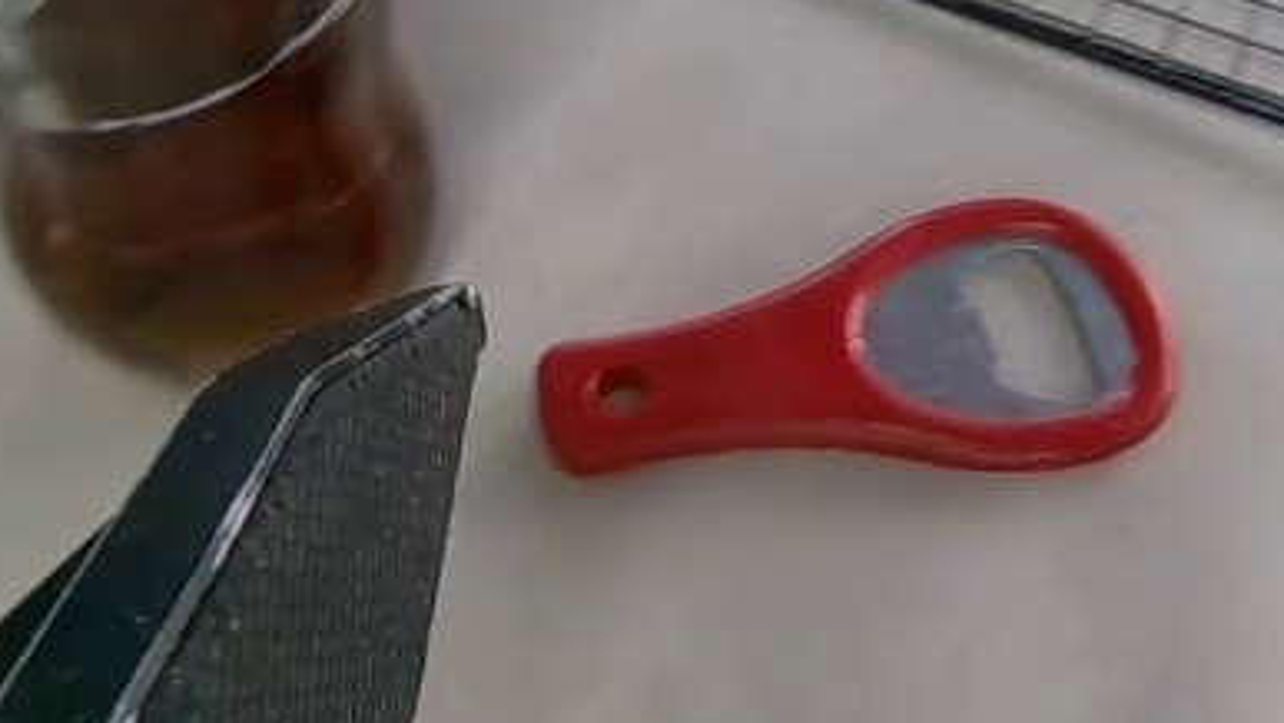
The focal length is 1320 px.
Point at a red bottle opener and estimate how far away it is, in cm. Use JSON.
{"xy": [867, 356], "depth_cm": 18.6}
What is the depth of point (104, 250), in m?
0.170
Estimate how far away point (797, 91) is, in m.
0.218
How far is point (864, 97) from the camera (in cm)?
21.8
